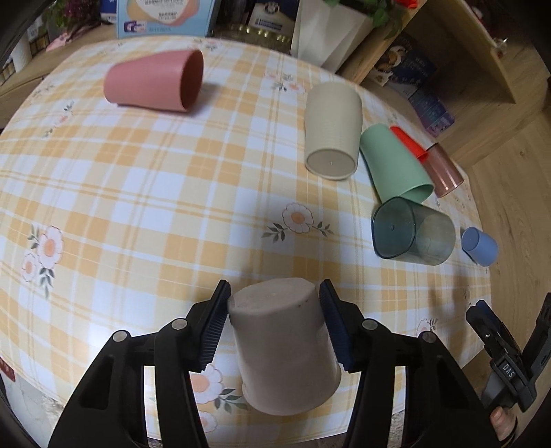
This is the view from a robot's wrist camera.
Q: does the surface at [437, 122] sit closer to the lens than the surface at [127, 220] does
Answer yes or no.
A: no
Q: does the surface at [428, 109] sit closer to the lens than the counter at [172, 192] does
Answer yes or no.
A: no
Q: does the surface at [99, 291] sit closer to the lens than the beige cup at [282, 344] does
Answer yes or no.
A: no
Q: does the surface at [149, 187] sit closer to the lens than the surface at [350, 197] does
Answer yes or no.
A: yes
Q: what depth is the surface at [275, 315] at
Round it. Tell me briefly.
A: Its depth is about 9cm.
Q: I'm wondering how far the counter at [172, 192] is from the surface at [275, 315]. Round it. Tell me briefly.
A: It's about 13cm.
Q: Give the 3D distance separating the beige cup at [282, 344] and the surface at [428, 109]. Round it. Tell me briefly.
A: Just about 81cm.
